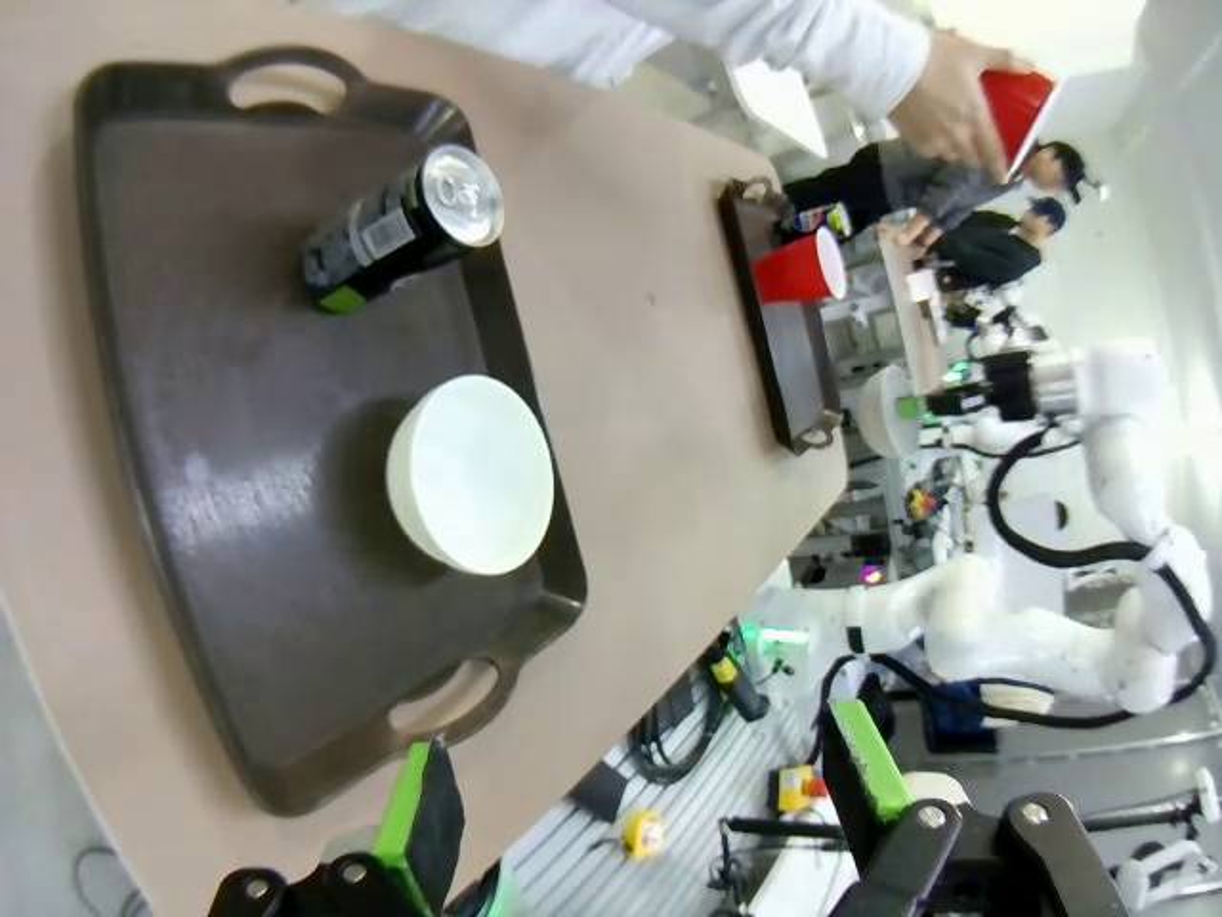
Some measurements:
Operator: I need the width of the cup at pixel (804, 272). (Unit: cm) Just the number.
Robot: 8.5
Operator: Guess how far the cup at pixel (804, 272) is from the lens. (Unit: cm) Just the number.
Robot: 89.0
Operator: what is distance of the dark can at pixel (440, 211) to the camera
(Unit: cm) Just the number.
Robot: 29.2
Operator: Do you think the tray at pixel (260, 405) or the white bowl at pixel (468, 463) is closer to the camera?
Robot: tray
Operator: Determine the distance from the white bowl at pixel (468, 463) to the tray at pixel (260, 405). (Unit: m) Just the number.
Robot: 0.119
